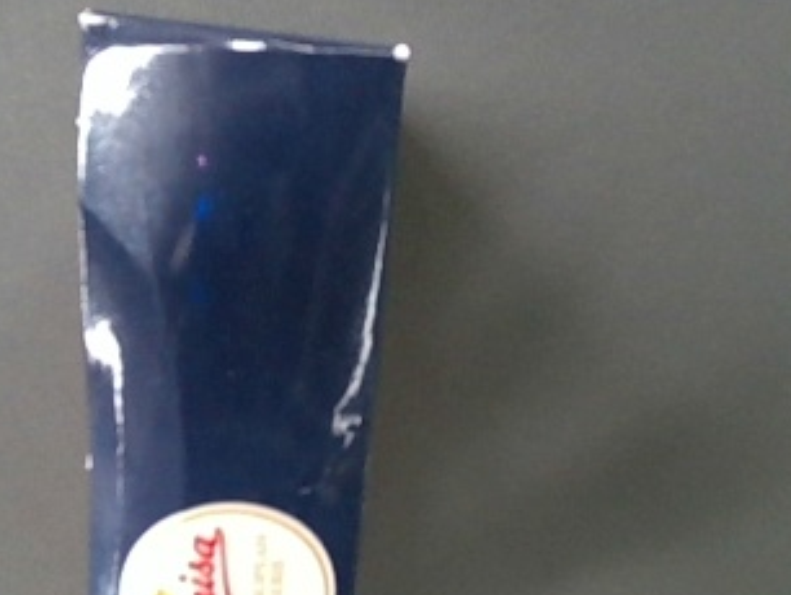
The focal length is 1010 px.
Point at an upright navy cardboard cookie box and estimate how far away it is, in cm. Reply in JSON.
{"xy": [223, 500], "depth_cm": 13.0}
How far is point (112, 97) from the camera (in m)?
0.121
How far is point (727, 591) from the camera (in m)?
0.280
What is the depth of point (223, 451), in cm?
12.9
